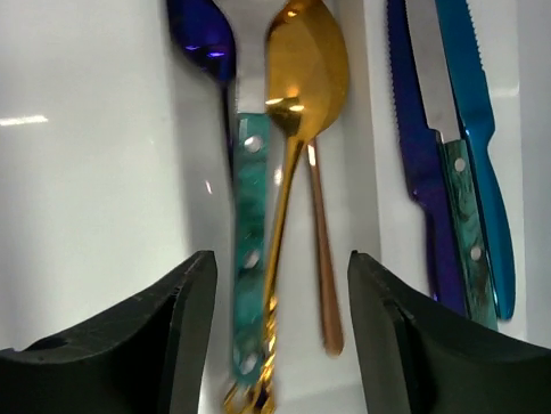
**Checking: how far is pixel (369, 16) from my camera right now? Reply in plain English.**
In camera coordinates, pixel (369, 16) has a depth of 20.1cm.

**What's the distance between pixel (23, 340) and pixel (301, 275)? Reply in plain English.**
The distance from pixel (23, 340) to pixel (301, 275) is 12.1cm.

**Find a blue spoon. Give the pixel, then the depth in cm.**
(198, 30), 17.1cm

